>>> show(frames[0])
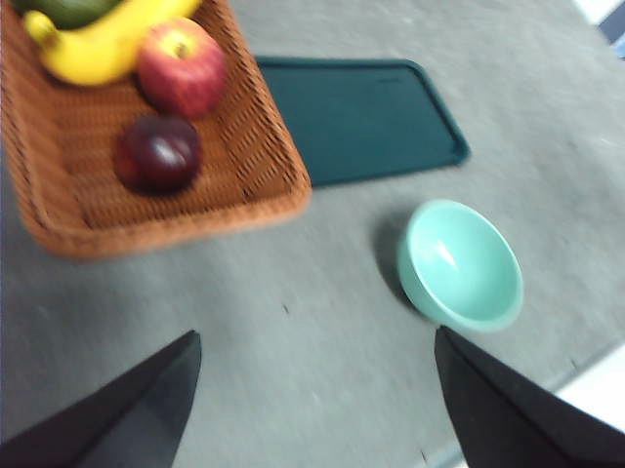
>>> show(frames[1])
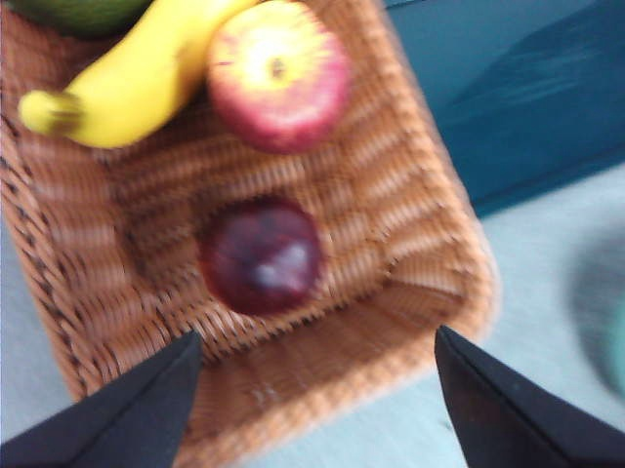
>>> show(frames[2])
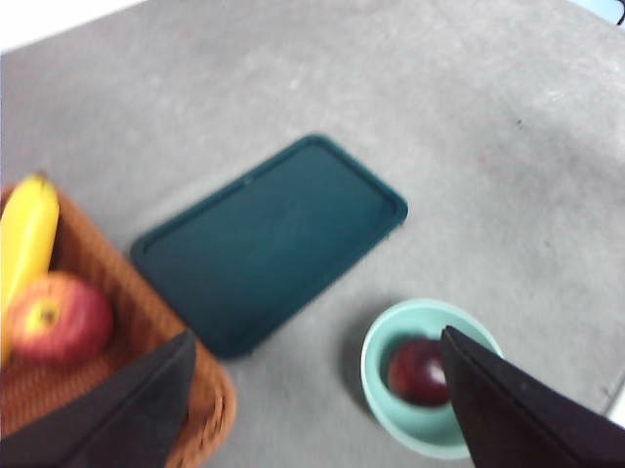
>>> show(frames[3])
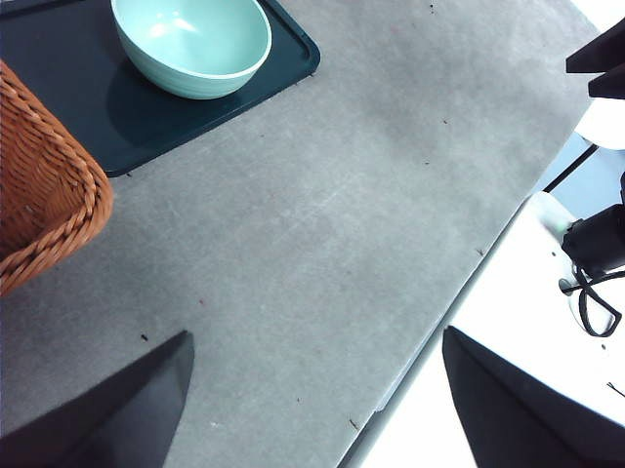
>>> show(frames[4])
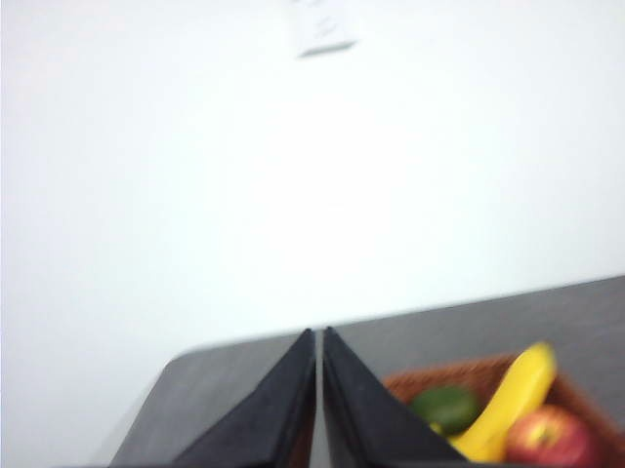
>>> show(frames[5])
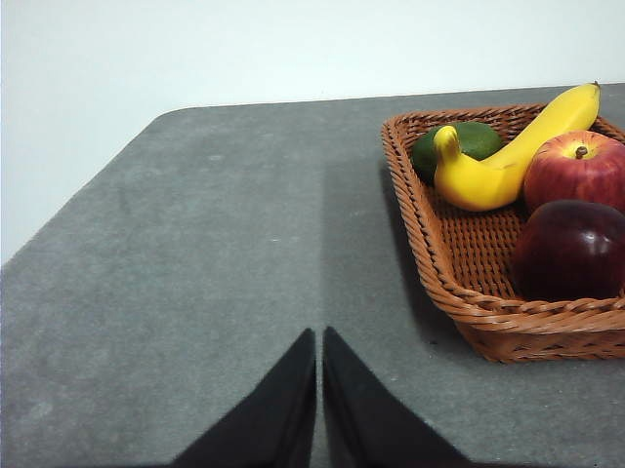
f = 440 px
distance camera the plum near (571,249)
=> 0.242m
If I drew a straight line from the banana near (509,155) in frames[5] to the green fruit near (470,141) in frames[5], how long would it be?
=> 0.038m
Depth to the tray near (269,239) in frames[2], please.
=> 0.460m
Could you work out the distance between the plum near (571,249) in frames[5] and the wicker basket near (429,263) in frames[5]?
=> 0.078m
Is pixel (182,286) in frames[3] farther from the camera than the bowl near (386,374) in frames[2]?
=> nope
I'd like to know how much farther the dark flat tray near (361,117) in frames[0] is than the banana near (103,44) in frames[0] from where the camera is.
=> 0.162m
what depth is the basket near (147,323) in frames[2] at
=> 0.345m
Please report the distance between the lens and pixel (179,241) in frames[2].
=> 0.448m
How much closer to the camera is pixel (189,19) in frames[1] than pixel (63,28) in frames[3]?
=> 0.139m
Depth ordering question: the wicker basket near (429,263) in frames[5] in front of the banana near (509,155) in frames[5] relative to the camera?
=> yep
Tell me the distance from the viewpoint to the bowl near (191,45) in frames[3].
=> 0.401m
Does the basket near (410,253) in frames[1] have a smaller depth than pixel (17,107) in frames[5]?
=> yep
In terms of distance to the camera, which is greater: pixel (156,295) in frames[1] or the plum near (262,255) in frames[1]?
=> pixel (156,295) in frames[1]
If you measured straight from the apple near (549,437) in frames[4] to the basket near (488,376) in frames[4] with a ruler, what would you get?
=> 0.127m
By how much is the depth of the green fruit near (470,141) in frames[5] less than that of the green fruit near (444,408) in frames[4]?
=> 0.066m
